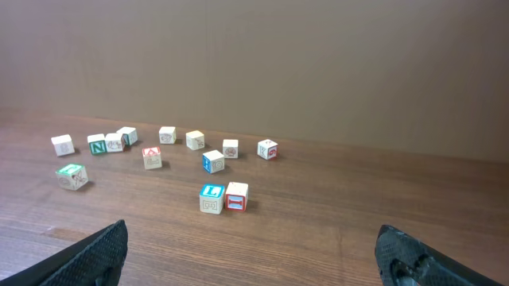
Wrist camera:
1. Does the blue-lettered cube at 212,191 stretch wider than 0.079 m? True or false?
false
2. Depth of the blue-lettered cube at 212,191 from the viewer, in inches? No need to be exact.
15 in
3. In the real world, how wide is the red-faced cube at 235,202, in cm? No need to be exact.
3 cm
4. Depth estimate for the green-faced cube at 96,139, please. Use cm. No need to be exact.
52 cm
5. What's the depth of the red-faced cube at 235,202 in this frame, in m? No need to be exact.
0.38 m
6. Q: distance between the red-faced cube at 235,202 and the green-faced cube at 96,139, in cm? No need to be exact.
33 cm
